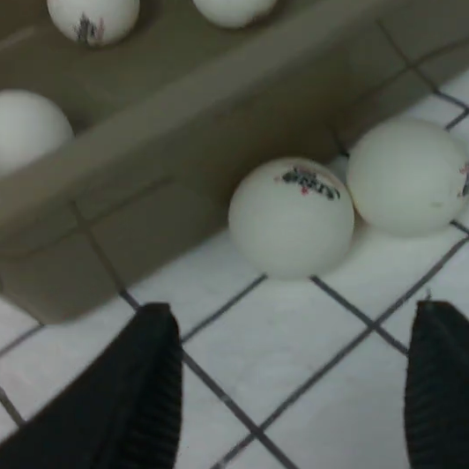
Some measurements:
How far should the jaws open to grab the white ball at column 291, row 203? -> Roughly 4.4 cm.
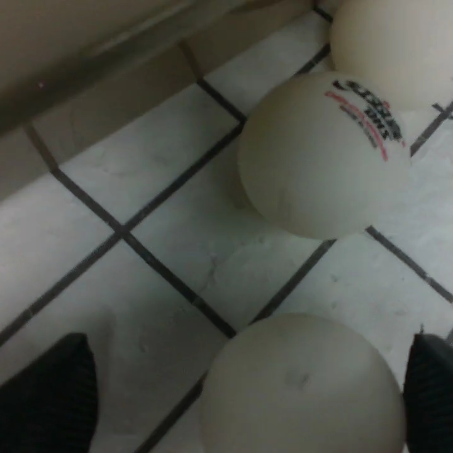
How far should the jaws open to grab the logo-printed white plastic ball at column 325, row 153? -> Roughly 3.7 cm.
